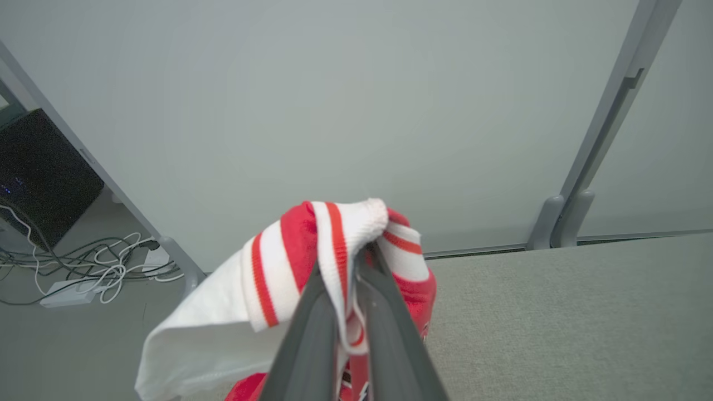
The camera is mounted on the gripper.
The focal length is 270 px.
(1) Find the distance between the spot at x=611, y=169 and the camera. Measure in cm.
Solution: 56.3 centimeters
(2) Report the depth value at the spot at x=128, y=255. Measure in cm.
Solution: 105.2 centimeters
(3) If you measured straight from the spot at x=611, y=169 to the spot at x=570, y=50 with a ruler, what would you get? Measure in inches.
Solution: 12.1 inches
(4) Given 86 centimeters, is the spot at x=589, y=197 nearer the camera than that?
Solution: Yep
